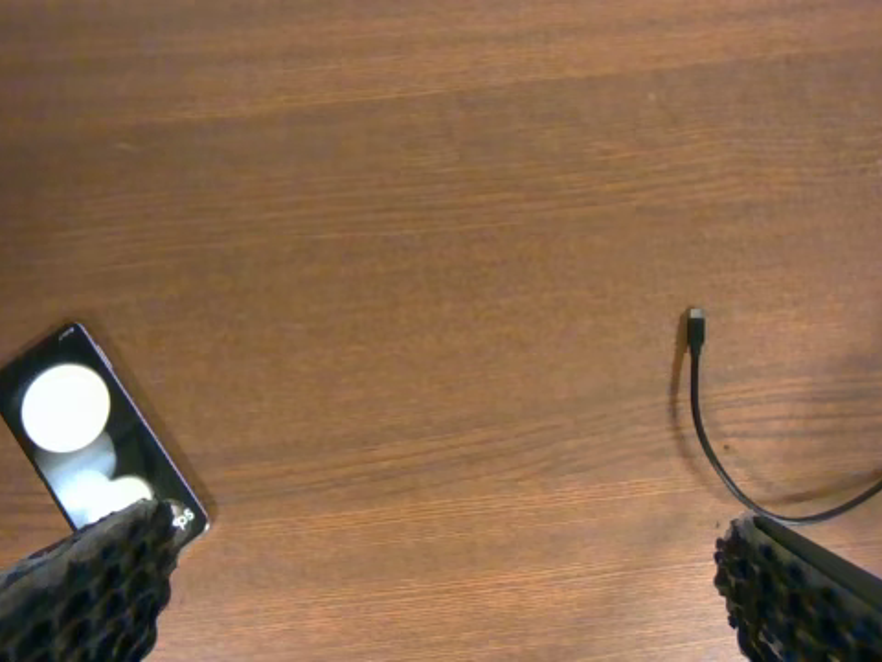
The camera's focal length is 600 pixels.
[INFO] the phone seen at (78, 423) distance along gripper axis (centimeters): 24.5
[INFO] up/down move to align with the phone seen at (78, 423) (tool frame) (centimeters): down by 14.9
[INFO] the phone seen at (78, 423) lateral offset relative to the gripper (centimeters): left by 24.6
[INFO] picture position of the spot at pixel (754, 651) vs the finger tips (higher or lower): lower
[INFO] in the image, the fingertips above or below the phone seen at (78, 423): below
